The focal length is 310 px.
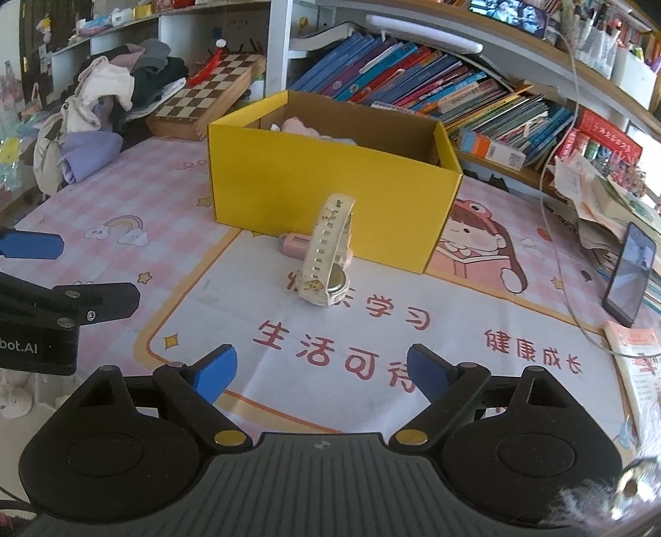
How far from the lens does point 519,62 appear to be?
0.480 m

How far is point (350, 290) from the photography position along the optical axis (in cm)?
28.3

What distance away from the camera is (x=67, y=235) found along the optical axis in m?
0.295

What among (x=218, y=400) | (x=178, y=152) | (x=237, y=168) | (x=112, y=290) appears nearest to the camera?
(x=112, y=290)

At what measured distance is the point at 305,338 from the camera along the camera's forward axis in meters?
0.240

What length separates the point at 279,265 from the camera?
11.65 inches

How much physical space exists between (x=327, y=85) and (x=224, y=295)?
56.6cm

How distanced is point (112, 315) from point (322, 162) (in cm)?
20.2

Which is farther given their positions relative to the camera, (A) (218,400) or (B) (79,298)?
(A) (218,400)

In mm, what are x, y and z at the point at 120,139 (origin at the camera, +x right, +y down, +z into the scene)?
(-354, -240, 421)

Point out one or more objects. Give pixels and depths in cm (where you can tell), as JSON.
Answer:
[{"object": "box", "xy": [330, 194]}, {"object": "cable", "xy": [550, 232]}, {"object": "watch", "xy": [328, 256], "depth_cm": 21.9}, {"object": "tube", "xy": [295, 242], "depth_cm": 30.0}]

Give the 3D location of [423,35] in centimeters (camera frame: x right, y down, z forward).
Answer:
(17.8, -41.4, 39.1)

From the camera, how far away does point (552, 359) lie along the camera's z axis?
9.52 inches

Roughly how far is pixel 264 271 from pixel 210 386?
0.628 ft

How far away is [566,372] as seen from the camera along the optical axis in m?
0.231

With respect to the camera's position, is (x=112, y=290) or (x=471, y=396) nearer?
(x=471, y=396)

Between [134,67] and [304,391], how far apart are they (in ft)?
2.421

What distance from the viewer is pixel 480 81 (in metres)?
0.483
